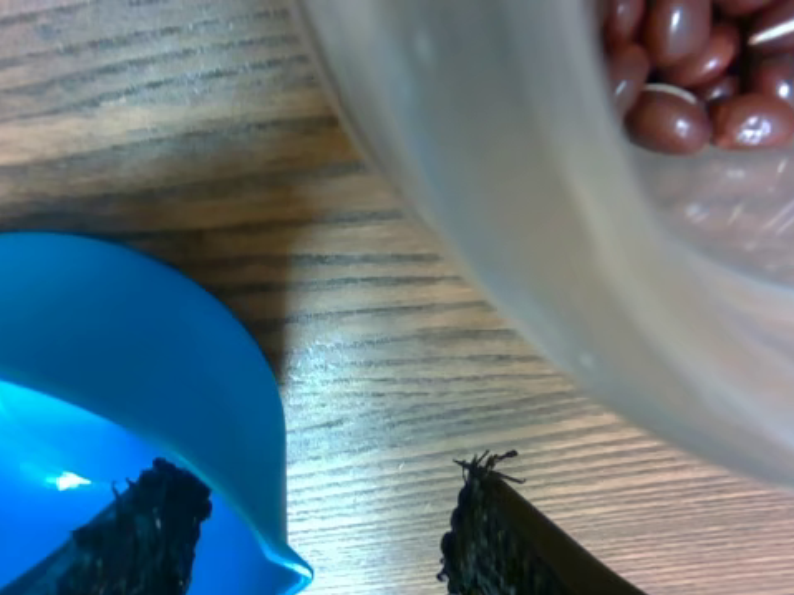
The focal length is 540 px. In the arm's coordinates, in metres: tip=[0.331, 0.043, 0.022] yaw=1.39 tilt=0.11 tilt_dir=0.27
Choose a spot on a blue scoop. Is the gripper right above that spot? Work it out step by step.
Blue scoop: at (33, 363)
Where the gripper would land: (327, 387)
Gap right in the image ~ -0.035 m
Gap up in the image ~ 0.039 m
Image right, in the arm's axes = (cos(yaw), sin(yaw)) = (cos(1.39), sin(1.39)) = (0.180, 0.984)
Image up, in the arm's axes = (-sin(yaw), cos(yaw)) = (-0.984, 0.180)
Move = gap right * image right + gap up * image up = -0.035 * (0.180, 0.984) + 0.039 * (-0.984, 0.180) = (-0.045, -0.027) m
Target = tip + move = (0.331, 0.043) + (-0.045, -0.027) = (0.286, 0.016) m
Distance to move = sqrt((-0.045)**2 + (-0.027)**2) = 0.052 m
Lined up (within 0.02 m)? 0.052 >= 0.02, so no
